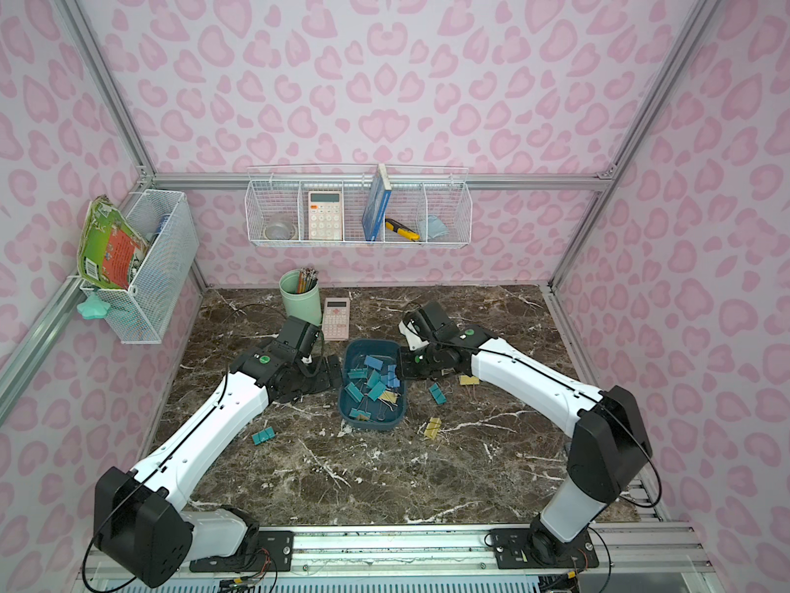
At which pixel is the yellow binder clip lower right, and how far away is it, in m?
(434, 423), 0.914 m
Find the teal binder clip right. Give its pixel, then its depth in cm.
(440, 397), 95.9 cm
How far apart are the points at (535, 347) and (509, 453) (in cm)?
34.3
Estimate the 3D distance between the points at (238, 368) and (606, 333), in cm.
100.5
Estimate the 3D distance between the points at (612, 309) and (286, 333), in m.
0.916
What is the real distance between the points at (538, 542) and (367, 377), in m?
0.508
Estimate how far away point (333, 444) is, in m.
0.895
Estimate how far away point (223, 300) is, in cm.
120.4
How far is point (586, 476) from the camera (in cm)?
48.0
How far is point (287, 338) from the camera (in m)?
0.616
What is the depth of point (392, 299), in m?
1.202
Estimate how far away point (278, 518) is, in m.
0.794
